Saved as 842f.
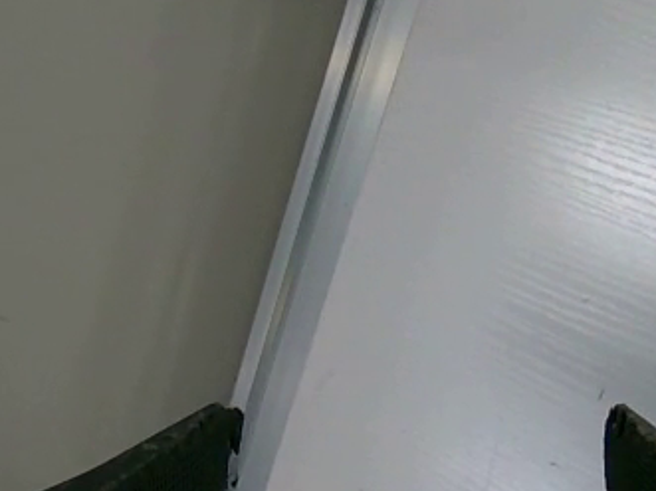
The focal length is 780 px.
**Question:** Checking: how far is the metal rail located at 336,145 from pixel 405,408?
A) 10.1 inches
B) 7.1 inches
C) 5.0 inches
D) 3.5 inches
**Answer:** C

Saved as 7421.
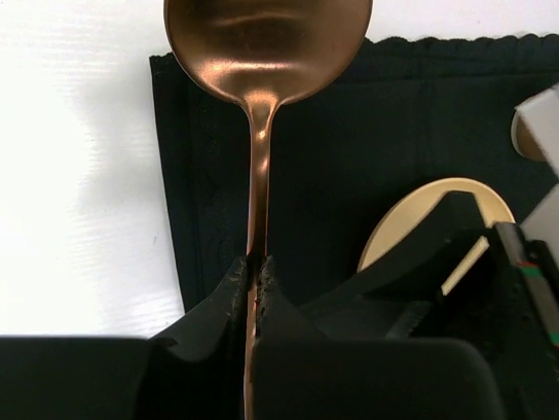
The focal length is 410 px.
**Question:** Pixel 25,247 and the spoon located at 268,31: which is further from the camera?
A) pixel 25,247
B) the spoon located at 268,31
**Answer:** A

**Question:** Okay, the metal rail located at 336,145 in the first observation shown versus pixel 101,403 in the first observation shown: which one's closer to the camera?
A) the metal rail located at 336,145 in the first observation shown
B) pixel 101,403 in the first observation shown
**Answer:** A

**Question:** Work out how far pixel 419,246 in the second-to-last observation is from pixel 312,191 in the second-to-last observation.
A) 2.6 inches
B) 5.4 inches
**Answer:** A

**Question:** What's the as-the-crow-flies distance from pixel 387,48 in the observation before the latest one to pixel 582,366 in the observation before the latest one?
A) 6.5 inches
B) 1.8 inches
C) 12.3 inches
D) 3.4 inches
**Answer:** A

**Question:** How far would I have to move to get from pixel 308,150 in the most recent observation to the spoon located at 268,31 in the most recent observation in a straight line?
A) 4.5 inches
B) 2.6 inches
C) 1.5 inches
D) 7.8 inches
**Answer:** D

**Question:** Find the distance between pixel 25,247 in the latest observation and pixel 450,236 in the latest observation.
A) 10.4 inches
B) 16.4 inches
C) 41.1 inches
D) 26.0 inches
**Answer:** A

